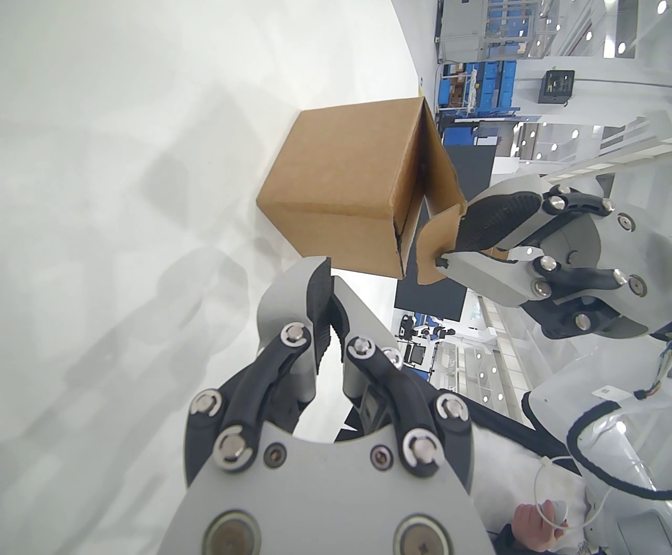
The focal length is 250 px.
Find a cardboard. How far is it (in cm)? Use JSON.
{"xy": [350, 176], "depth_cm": 13.5}
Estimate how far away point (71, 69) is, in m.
0.067
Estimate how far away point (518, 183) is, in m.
0.132
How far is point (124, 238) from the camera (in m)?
0.091
